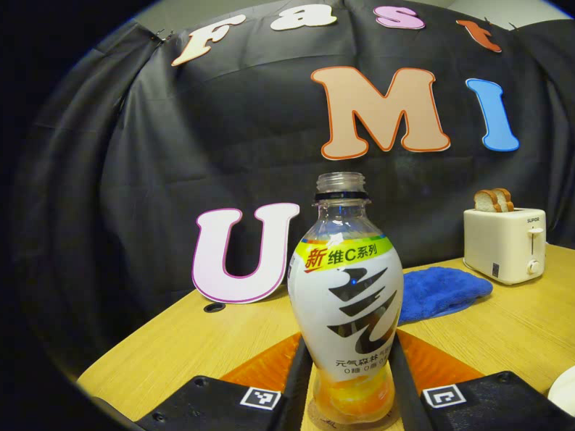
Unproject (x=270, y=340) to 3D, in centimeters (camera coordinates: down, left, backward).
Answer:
(21.1, 3.8, -30.8)

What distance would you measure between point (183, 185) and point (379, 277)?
0.633m

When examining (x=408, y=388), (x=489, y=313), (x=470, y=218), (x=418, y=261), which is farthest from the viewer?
(x=418, y=261)

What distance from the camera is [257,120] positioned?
1.882ft

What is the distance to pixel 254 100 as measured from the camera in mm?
571

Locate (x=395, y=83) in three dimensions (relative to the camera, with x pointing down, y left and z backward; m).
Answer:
(-0.436, -0.269, -0.507)

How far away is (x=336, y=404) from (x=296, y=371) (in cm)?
5.7

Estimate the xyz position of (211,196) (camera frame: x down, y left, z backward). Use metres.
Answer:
(-0.059, 0.209, -0.606)

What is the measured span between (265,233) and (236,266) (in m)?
0.140

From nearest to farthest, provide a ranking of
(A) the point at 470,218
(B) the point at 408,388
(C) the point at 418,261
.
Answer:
(B) the point at 408,388
(A) the point at 470,218
(C) the point at 418,261

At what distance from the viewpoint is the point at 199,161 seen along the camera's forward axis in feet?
1.974

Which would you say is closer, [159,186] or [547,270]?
[547,270]

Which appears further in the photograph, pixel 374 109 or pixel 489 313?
pixel 374 109

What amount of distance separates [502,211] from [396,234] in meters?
0.276

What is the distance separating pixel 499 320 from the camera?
0.186 meters

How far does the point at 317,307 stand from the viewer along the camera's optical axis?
0.088 metres

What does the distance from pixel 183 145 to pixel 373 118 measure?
1.740ft

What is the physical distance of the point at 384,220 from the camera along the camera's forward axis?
1.789 ft

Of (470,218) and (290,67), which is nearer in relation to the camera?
(470,218)

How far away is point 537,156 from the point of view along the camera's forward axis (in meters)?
0.399

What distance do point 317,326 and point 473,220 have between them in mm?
489

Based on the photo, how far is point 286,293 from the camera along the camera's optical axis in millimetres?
508

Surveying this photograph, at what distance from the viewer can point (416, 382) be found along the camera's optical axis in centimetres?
6.0
